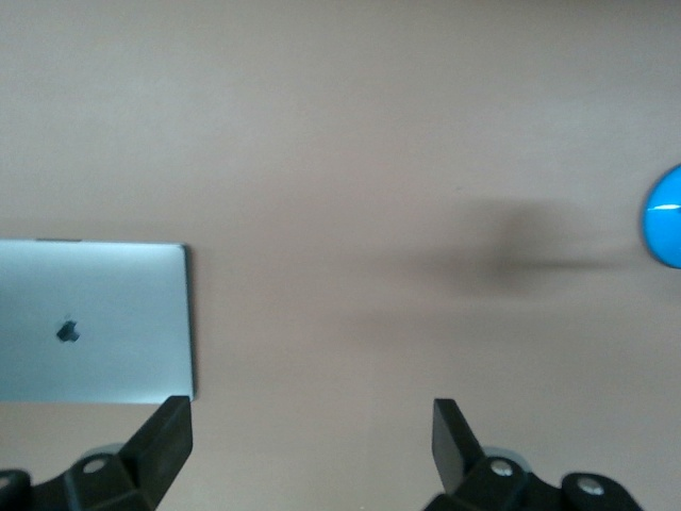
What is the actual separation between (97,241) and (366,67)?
38.3 centimetres

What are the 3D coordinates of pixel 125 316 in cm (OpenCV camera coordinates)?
(-27.1, 7.4, 50.8)

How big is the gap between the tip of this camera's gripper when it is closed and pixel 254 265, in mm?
366

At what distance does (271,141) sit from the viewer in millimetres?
485

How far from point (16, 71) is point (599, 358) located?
0.805m

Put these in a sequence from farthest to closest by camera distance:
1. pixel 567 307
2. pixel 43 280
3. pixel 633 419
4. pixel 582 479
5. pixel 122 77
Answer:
pixel 633 419 → pixel 567 307 → pixel 43 280 → pixel 122 77 → pixel 582 479

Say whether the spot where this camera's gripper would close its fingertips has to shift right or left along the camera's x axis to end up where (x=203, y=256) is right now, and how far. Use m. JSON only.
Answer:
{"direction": "left", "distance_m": 0.161}

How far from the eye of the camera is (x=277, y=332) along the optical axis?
1.743 feet

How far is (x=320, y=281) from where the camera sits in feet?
1.708

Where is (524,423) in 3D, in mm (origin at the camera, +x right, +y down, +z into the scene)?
(253, 233, 573)

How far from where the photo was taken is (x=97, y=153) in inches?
18.92

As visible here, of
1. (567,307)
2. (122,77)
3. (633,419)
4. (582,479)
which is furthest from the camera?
(633,419)

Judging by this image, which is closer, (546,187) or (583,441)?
(546,187)

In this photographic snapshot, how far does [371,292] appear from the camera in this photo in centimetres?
52.6

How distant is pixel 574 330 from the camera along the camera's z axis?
1.800ft

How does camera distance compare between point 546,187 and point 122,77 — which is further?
point 546,187

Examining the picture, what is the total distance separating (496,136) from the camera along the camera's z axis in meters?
0.495

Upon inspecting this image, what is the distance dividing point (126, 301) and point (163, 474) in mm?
433

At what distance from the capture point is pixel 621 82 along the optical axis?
489 mm

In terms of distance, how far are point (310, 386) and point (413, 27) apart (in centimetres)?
46.0

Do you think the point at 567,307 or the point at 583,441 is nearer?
the point at 567,307

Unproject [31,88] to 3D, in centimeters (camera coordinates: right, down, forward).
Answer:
(-35.6, -19.2, 46.6)

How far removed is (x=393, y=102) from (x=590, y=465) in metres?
0.579

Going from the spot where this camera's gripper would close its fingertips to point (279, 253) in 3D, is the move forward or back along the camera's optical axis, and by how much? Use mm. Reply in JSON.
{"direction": "forward", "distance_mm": 348}

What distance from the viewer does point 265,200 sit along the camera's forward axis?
1.635ft

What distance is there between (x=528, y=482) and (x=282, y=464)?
21.21 inches

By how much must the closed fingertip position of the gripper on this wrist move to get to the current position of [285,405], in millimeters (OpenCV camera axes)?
(-66, 139, 387)
